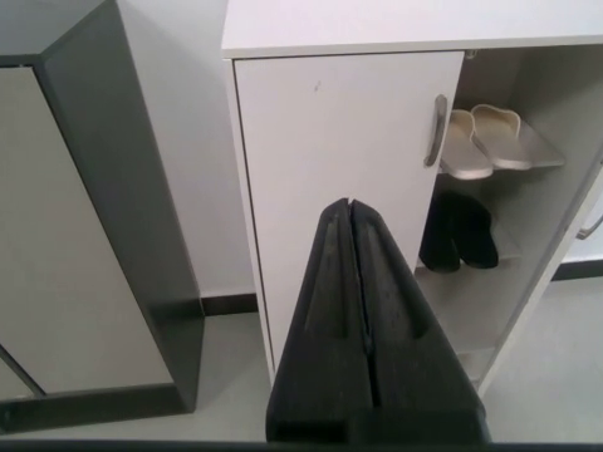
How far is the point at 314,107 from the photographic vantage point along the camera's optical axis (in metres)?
0.432

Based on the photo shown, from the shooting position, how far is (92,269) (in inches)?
21.85

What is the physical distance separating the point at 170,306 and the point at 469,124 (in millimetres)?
580

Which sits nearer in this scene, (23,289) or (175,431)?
(23,289)

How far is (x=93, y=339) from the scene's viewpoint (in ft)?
2.163

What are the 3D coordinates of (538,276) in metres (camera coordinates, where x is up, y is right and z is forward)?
(-0.083, 0.387, 0.670)

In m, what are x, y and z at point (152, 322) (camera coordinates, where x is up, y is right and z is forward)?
(-0.148, -0.229, 0.651)

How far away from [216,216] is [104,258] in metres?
0.330

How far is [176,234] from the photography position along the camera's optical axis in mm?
829

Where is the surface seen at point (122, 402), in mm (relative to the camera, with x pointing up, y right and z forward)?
(-341, -345, 815)

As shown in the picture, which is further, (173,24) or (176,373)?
(176,373)

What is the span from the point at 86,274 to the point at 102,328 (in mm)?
125

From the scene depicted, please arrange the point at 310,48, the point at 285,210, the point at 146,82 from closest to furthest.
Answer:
1. the point at 310,48
2. the point at 285,210
3. the point at 146,82

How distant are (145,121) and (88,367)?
0.420 meters

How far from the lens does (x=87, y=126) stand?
18.35 inches

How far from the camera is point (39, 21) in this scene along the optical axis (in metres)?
0.463

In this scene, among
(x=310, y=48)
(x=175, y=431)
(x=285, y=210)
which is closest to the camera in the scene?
(x=310, y=48)

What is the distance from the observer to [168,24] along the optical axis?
2.023 ft

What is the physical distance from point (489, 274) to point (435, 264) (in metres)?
0.217

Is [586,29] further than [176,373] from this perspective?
No

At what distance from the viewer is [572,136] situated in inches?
22.61

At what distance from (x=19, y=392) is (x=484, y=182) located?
951 millimetres

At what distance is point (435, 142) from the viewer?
0.474 metres
